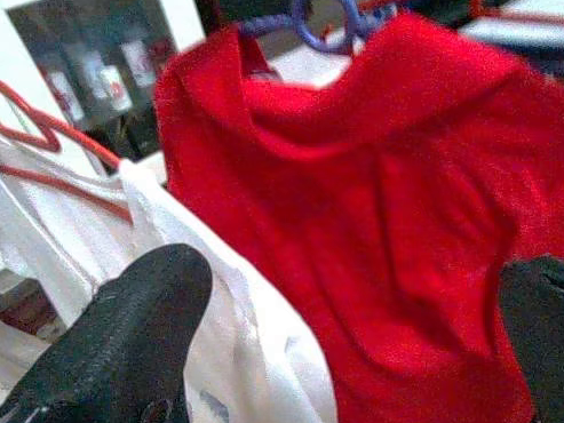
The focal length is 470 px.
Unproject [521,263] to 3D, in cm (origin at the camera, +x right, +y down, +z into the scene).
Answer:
(4.7, 1.0, 8.8)

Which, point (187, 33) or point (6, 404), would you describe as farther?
point (187, 33)

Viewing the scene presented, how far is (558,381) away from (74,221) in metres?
0.35

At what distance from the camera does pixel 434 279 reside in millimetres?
312

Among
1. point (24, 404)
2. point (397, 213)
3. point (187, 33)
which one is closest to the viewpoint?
point (24, 404)

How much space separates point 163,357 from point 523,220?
9.80 inches

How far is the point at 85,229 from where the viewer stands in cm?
36.2

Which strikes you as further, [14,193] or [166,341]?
[14,193]

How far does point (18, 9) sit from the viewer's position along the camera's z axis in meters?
0.74

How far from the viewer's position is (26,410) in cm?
5.6

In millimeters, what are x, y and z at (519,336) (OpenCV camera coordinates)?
(47, 25, 88)

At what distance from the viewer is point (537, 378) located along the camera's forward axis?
8.2cm

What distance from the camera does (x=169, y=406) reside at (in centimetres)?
8.0

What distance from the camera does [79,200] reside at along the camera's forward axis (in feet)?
1.17

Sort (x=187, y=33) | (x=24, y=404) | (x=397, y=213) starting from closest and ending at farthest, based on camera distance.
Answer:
1. (x=24, y=404)
2. (x=397, y=213)
3. (x=187, y=33)

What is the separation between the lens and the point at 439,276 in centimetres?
31.0

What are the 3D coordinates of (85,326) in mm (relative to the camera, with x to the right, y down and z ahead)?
(-29, 17, 69)

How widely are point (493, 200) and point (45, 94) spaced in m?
0.76

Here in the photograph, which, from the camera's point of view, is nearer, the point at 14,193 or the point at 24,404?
the point at 24,404

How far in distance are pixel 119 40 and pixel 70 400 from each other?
904 millimetres

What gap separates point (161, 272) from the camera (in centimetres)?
8.3

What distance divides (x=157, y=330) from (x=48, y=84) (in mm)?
865
